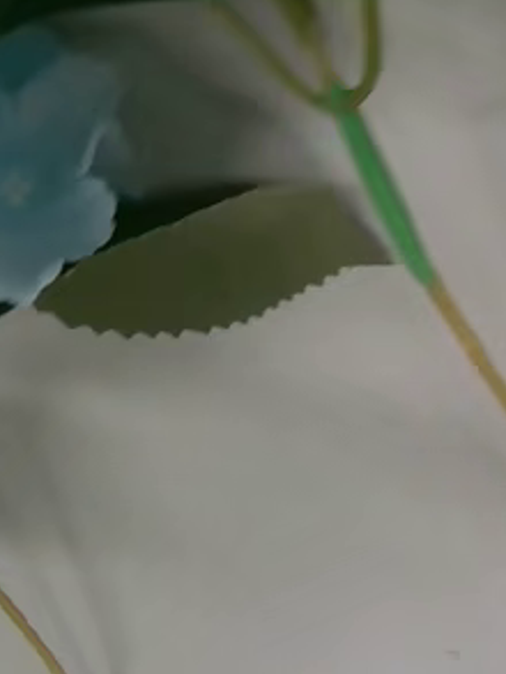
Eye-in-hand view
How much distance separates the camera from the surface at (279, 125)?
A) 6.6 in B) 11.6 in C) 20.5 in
A
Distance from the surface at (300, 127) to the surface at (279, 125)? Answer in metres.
0.004 m
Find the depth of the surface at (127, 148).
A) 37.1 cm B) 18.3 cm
B
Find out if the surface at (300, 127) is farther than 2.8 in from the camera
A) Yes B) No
A
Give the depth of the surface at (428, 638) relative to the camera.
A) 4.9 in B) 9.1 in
B
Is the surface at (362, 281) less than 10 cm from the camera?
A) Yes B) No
B
